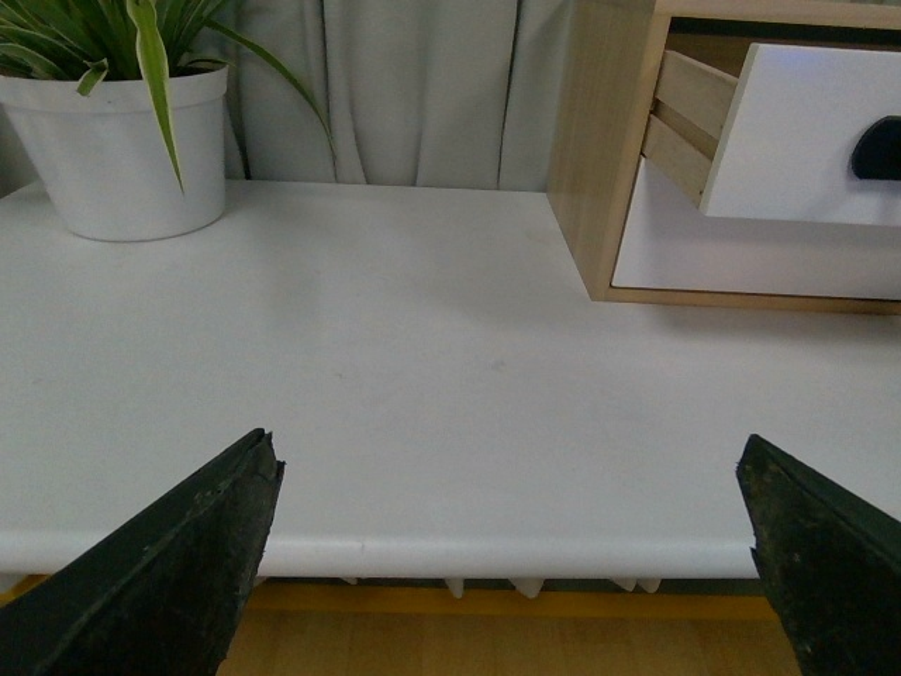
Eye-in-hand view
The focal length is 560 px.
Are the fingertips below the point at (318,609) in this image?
No.
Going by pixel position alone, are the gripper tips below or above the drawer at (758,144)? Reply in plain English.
The gripper tips appear below the drawer at (758,144) in the image.
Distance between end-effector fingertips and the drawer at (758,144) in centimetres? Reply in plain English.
The distance separating the drawer at (758,144) from the fingertips is 24.0 centimeters.
